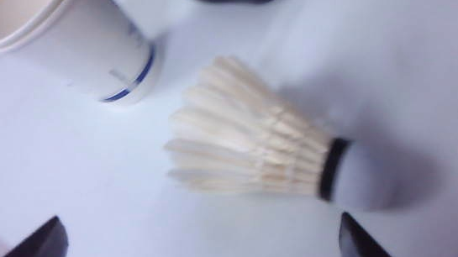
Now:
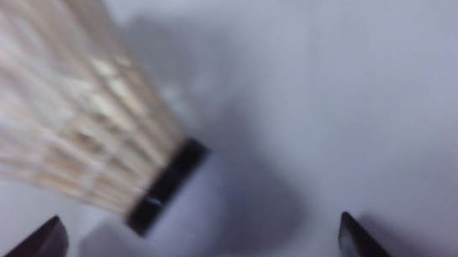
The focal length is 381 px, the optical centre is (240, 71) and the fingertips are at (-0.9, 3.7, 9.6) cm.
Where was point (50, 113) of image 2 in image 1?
[258, 138]
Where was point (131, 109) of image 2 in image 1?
[298, 127]
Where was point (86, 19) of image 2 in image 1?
[261, 89]
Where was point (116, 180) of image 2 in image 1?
[304, 167]
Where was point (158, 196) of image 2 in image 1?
[330, 170]
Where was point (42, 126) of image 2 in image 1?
[256, 145]
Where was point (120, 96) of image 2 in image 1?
[290, 121]
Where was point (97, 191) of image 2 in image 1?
[296, 176]
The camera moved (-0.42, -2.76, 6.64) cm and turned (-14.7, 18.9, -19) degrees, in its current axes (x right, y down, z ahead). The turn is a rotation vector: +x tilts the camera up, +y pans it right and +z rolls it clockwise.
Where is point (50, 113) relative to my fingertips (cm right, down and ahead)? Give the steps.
In image 1: (258, 138)
Lens distortion: small
With the camera's turn undone = (258, 138) rotated by (14.7, -18.9, 19) degrees = (124, 22)
Disparity in y = 22 − 113 = -91 px
Pixels from centre = 22 − 71 = -49 px
Depth = (focal length × move down − pixels from centre × move ahead) ÷ disparity = (381 × (-2.76) − (-49) × 6.64) ÷ (-91) = (-1051.56 − (-325.36)) ÷ (-91) = -726.2 ÷ (-91) = 8.0 cm
Right of the camera = (x − centre x) × depth ÷ focal length = (50 − 240) × 8.0 ÷ 381 = -4.0 cm
Down from the camera = (y − centre y) × depth ÷ focal length = (113 − 71) × 8.0 ÷ 381 = 0.9 cm
Offset = (right, down, depth) − fingertips = (-4.0, 0.9, 8.0) − (-0.9, 3.7, 9.6) = (-3.1, -2.8, -1.6) cm
Is that point where the fingertips would close? no
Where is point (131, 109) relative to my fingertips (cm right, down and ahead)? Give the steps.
In image 1: (298, 127)
Lens distortion: small
With the camera's turn undone = (298, 127) rotated by (14.7, -18.9, 19) degrees = (168, 24)
Disparity in y = 24 − 109 = -85 px
Pixels from centre = 24 − 71 = -47 px
Depth = (focal length × move down − pixels from centre × move ahead) ÷ disparity = (381 × (-2.76) − (-47) × 6.64) ÷ (-85) = (-1051.56 − (-312.08)) ÷ (-85) = -739.48 ÷ (-85) = 8.7 cm
Right of the camera = (x − centre x) × depth ÷ focal length = (131 − 240) × 8.7 ÷ 381 = -2.5 cm
Down from the camera = (y − centre y) × depth ÷ focal length = (109 − 71) × 8.7 ÷ 381 = 0.9 cm
Offset = (right, down, depth) − fingertips = (-2.5, 0.9, 8.7) − (-0.9, 3.7, 9.6) = (-1.6, -2.8, -0.9) cm
Is that point where the fingertips would close? no
